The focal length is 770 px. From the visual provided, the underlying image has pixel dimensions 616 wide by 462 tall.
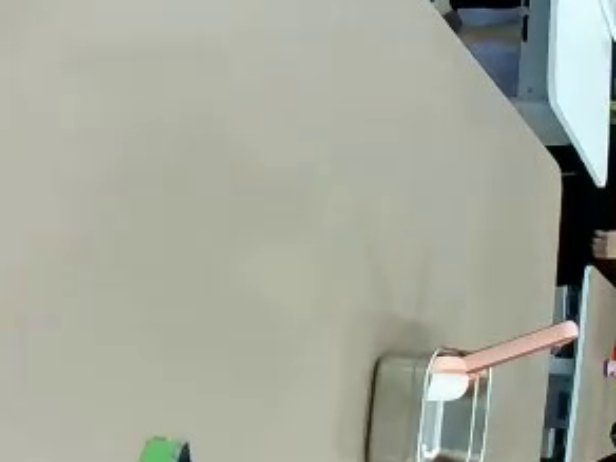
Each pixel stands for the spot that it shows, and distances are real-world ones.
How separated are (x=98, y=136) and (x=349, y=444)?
35.9cm

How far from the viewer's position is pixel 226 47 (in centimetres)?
47.7

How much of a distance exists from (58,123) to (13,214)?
0.169 ft

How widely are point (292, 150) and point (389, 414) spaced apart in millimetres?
247

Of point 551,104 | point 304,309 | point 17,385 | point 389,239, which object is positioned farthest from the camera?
point 551,104

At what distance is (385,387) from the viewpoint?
2.135 feet

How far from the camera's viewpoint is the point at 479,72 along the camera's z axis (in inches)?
34.78

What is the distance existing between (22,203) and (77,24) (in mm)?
96

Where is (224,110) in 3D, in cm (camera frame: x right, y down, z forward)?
(-5.3, -7.6, 47.9)

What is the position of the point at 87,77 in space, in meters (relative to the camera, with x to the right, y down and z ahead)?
(-0.114, -0.079, 0.379)

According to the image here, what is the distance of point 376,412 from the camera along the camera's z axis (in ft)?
2.128

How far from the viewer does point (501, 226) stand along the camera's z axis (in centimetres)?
96.0

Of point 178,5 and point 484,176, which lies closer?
point 178,5

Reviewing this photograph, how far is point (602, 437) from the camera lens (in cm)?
236.6

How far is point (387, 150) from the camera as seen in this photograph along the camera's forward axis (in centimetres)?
67.5

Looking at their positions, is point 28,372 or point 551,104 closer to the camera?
point 28,372

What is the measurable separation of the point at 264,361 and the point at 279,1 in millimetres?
252

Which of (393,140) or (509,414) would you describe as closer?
(393,140)

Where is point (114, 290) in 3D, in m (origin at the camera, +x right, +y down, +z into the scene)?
(-0.103, 0.031, 0.400)

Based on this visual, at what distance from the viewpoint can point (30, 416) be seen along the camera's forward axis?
349 millimetres

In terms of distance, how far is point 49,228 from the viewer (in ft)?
1.190

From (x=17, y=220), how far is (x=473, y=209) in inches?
24.55

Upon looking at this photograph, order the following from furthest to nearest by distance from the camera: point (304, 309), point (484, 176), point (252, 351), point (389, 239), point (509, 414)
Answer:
point (509, 414)
point (484, 176)
point (389, 239)
point (304, 309)
point (252, 351)
